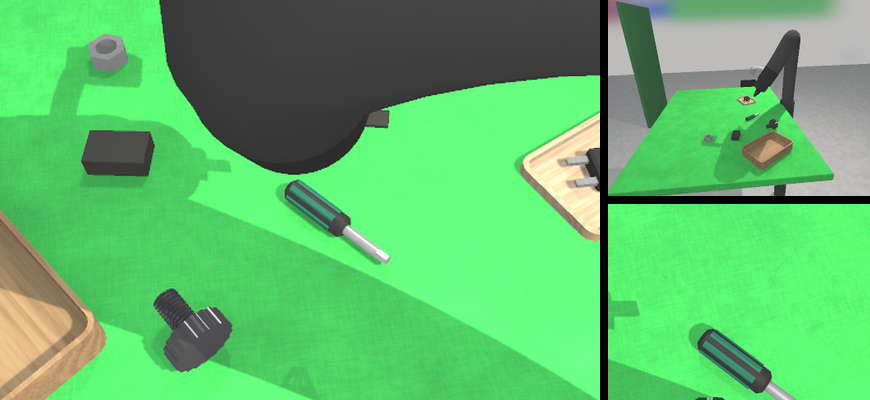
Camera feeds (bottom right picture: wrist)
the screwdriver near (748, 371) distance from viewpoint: 0.225 metres
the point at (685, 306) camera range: 0.255 metres
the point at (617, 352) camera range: 0.248 metres
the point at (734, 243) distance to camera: 0.267 metres
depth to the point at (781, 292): 0.257 metres
